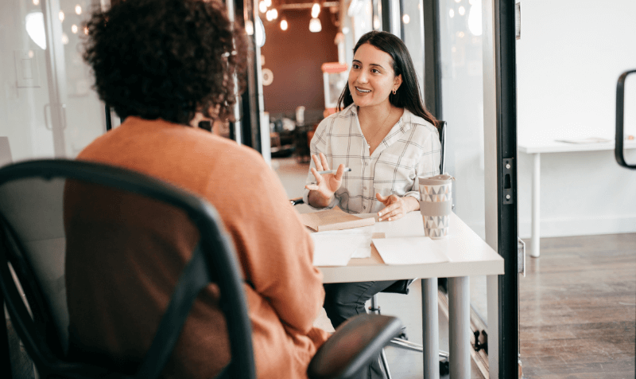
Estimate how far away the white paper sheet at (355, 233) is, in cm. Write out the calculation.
Edges: (311, 236), (374, 228)
Actual size ≈ 18.5 cm
Size in the image = √((374 - 311)² + (236 - 228)²) = 64 px
Focal length ≈ 490 px
Depth = focal length × actual size / size in the image = 490 × 18.5 / 64 = 141.6 cm
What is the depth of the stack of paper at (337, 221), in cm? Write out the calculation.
Edges: (303, 222), (373, 217)
Actual size ≈ 22.4 cm
Size in the image = √((373 - 303)² + (222 - 217)²) = 70 px
Depth = focal length × actual size / size in the image = 490 × 22.4 / 70 = 156.8 cm
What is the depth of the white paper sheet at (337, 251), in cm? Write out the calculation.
Edges: (313, 249), (370, 248)
Actual size ≈ 15.4 cm
Size in the image = √((370 - 313)² + (249 - 248)²) = 57 px
Depth = focal length × actual size / size in the image = 490 × 15.4 / 57 = 132.4 cm
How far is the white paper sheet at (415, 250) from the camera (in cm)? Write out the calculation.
Edges: (372, 240), (449, 260)
Actual size ≈ 20.8 cm
Size in the image = √((449 - 372)² + (260 - 240)²) = 80 px
Depth = focal length × actual size / size in the image = 490 × 20.8 / 80 = 127.4 cm
